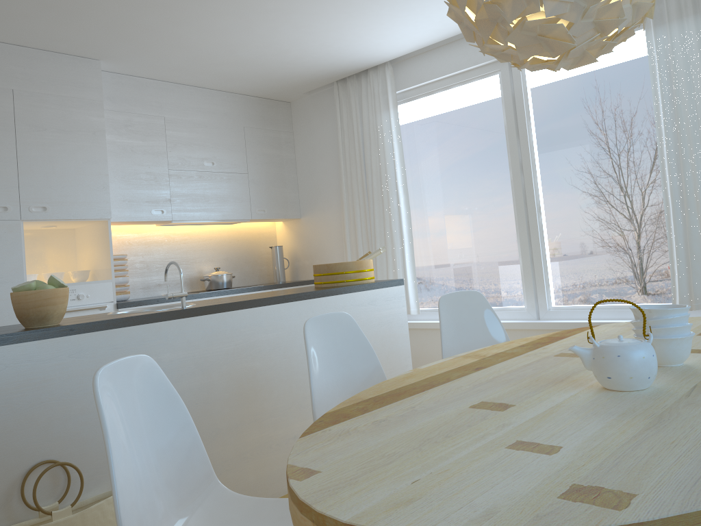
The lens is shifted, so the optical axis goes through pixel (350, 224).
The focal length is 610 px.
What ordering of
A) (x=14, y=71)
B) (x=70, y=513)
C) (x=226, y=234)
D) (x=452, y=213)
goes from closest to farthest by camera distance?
(x=70, y=513)
(x=14, y=71)
(x=452, y=213)
(x=226, y=234)

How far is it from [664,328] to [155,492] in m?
1.36

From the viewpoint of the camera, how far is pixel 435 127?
16.2 ft

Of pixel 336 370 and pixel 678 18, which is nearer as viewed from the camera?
pixel 336 370

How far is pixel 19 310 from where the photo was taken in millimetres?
2281

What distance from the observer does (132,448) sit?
1.45m

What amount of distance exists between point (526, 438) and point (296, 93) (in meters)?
4.91

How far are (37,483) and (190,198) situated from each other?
321cm

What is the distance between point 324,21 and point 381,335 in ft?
6.92

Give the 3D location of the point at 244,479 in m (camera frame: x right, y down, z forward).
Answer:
(-0.48, 1.16, 2.76)

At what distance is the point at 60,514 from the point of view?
2.05m

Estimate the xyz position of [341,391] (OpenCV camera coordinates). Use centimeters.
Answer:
(-3, 61, 222)

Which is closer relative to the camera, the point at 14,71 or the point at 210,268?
the point at 14,71

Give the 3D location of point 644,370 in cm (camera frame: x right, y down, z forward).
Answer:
(67, 33, 138)

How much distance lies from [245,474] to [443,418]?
68.8 inches

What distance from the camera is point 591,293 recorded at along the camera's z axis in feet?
13.4

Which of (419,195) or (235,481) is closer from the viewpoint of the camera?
(235,481)

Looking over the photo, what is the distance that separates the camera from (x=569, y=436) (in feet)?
3.68

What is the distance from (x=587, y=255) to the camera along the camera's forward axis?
4.11 meters

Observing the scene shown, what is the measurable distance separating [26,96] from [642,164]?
4016 millimetres

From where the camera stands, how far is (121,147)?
4.64m

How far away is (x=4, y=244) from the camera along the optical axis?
149 inches

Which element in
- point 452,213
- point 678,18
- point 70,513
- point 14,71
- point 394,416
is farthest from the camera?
point 452,213
